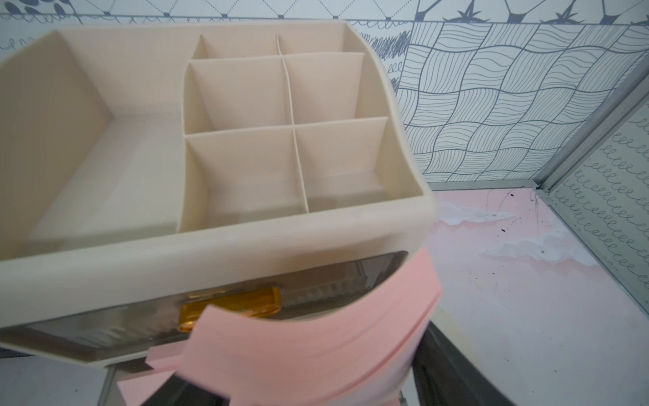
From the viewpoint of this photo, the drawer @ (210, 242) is 0.09 metres away.
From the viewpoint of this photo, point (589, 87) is 0.38 metres away.
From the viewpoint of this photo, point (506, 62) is 0.34 metres away.
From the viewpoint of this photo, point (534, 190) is 0.50 metres away.
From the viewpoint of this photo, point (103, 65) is 0.16 metres away.
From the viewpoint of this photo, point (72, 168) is 0.14 metres away.
